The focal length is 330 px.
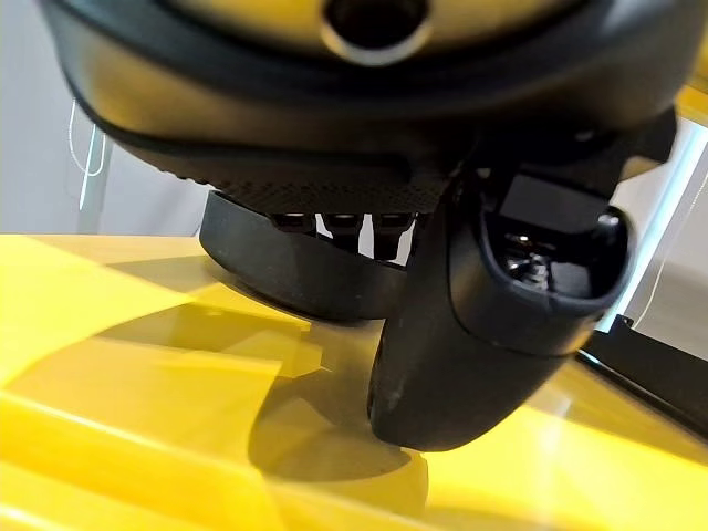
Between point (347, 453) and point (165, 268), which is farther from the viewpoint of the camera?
point (165, 268)

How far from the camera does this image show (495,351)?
0.063m

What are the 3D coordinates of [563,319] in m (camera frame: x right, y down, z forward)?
(0.032, 0.007, 0.056)

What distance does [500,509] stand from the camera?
0.100 metres

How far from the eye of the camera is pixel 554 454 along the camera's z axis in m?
0.136

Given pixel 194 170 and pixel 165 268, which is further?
pixel 165 268

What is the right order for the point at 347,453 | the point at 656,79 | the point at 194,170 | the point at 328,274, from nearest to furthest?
the point at 656,79 < the point at 194,170 < the point at 347,453 < the point at 328,274

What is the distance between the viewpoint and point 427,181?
7.2cm

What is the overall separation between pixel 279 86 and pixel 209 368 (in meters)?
0.094

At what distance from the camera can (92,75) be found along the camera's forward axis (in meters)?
0.051

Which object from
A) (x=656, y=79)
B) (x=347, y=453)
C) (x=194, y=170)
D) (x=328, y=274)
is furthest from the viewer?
(x=328, y=274)

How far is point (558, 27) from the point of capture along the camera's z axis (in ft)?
0.141

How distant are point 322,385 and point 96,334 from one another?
0.075 metres

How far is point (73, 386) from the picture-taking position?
0.284ft

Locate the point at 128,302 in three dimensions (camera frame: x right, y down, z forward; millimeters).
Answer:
(-93, 9, 130)

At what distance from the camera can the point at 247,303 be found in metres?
0.171

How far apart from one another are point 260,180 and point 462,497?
103 millimetres

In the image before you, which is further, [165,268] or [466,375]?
[165,268]

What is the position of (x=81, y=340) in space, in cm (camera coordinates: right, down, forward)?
(-8.8, 1.9, 10.2)

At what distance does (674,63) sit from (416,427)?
3.29 inches

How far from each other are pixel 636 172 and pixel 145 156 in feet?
0.296

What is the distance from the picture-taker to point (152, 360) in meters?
0.106

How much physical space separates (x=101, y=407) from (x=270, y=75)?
0.291ft
